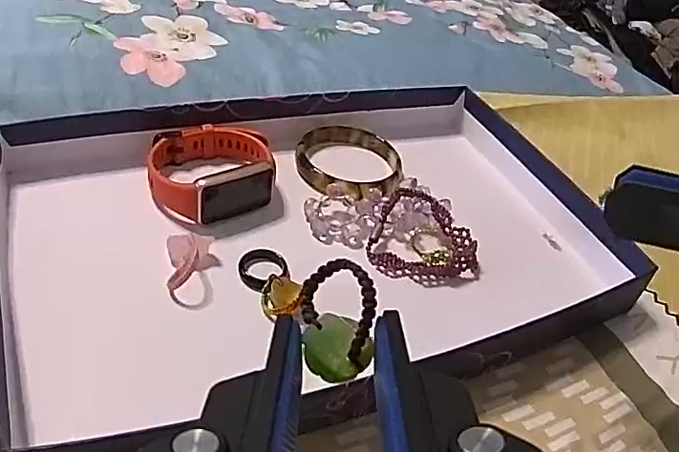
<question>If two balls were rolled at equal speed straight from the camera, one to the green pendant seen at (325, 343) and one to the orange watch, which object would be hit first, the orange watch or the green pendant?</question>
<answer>The green pendant.</answer>
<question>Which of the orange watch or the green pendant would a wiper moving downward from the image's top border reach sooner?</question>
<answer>The orange watch.</answer>
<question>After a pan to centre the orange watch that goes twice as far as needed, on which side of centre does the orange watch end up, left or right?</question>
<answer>Right.</answer>
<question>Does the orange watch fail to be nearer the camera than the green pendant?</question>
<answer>Yes.</answer>
